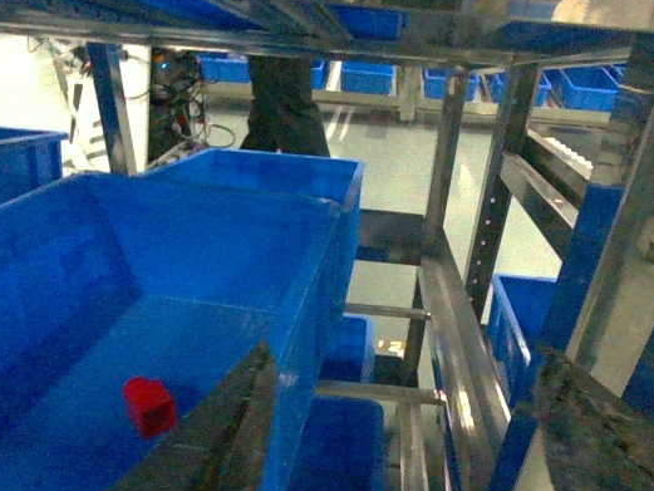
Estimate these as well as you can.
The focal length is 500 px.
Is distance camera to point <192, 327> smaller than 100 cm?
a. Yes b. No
a
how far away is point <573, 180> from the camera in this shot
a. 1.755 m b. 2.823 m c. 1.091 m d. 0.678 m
d
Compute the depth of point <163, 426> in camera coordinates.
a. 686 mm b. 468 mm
b
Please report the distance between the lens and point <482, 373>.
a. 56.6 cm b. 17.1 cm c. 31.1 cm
a
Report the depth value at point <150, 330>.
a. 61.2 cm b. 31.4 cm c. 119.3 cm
a
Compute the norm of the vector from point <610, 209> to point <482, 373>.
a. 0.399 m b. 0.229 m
a
